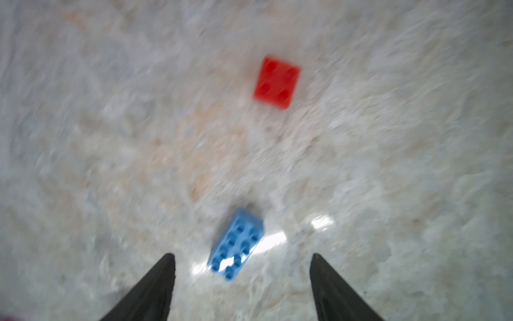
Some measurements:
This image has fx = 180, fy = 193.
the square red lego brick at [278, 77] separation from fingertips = 13.2cm.
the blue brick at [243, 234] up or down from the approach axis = Down.
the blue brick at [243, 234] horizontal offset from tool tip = 0.4cm to the left.
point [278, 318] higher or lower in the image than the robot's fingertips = Lower.
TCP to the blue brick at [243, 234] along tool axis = 6.6cm.
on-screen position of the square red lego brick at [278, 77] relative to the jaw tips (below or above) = Above.
